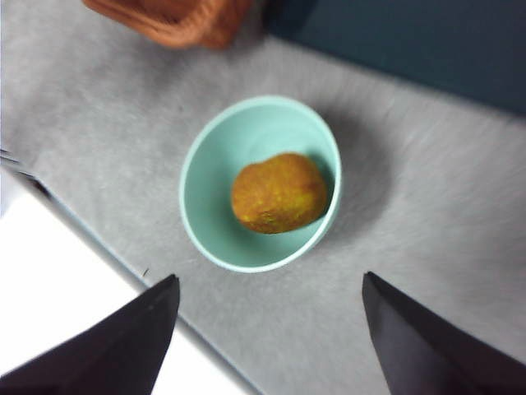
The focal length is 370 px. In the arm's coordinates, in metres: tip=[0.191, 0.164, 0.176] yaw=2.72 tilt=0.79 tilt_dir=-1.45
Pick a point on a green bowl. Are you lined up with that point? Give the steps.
Green bowl: pixel (260, 127)
Spot straight below the gripper: (371, 297)
Offset right in the picture ≈ -0.066 m
Offset up in the picture ≈ 0.121 m
Picture right, in the arm's axes = (cos(yaw), sin(yaw)) = (cos(2.72), sin(2.72)) = (-0.912, 0.409)
Picture up, in the arm's axes = (-sin(yaw), cos(yaw)) = (-0.409, -0.912)
Move = offset right * picture right + offset up * picture up = -0.066 * (-0.912, 0.409) + 0.121 * (-0.409, -0.912) = (0.011, -0.137) m
Goal = tip + move = (0.191, 0.164) + (0.011, -0.137) = (0.202, 0.027) m
Distance to move = sqrt(0.011^2 + (-0.137)^2) = 0.137 m
Lined up (within 0.02 m)? 0.137 >= 0.02, so no
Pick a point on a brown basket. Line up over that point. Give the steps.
Brown basket: pixel (185, 28)
Spot straight below the gripper: (371, 297)
Offset right in the picture ≈ -0.118 m
Offset up in the picture ≈ 0.204 m
Picture right, in the arm's axes = (cos(yaw), sin(yaw)) = (cos(2.72), sin(2.72)) = (-0.912, 0.409)
Picture up, in the arm's axes = (-sin(yaw), cos(yaw)) = (-0.409, -0.912)
Move = offset right * picture right + offset up * picture up = -0.118 * (-0.912, 0.409) + 0.204 * (-0.409, -0.912) = (0.024, -0.234) m
Goal = tip + move = (0.191, 0.164) + (0.024, -0.234) = (0.215, -0.070) m
Distance to move = sqrt(0.024^2 + (-0.234)^2) = 0.235 m
Lined up already (within 0.02 m)? 0.235 >= 0.02, so no
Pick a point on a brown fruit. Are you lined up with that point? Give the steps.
Brown fruit: pixel (278, 192)
Spot straight below the gripper: (371, 297)
Offset right in the picture ≈ -0.047 m
Offset up in the picture ≈ 0.066 m
Picture right, in the arm's axes = (cos(yaw), sin(yaw)) = (cos(2.72), sin(2.72)) = (-0.912, 0.409)
Picture up, in the arm's axes = (-sin(yaw), cos(yaw)) = (-0.409, -0.912)
Move = offset right * picture right + offset up * picture up = -0.047 * (-0.912, 0.409) + 0.066 * (-0.409, -0.912) = (0.016, -0.079) m
Goal = tip + move = (0.191, 0.164) + (0.016, -0.079) = (0.207, 0.085) m
Distance to move = sqrt(0.016^2 + (-0.079)^2) = 0.081 m
Lined up (within 0.02 m)? 0.081 >= 0.02, so no
